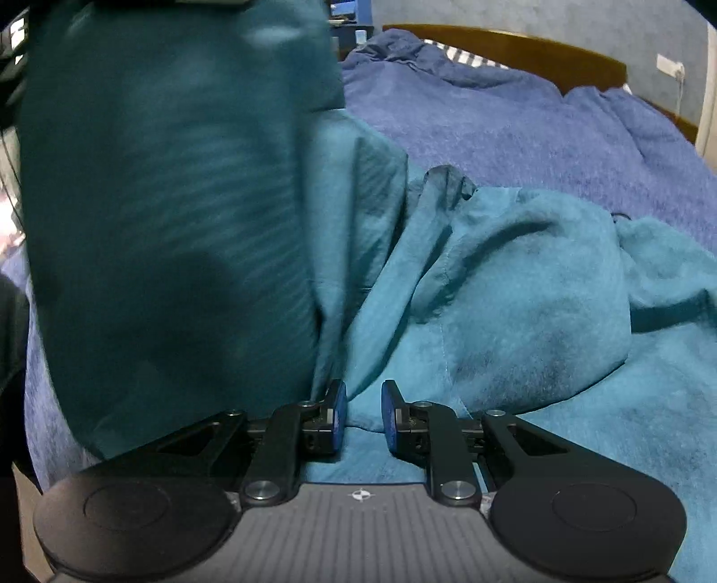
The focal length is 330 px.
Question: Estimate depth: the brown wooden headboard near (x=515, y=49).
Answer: approximately 1294 mm

